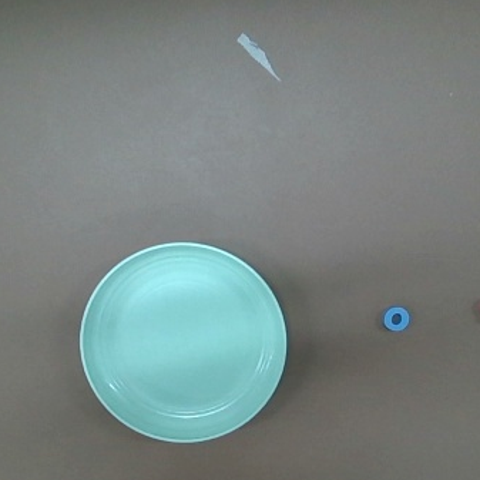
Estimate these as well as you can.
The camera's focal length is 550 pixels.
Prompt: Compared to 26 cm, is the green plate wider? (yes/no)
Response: No

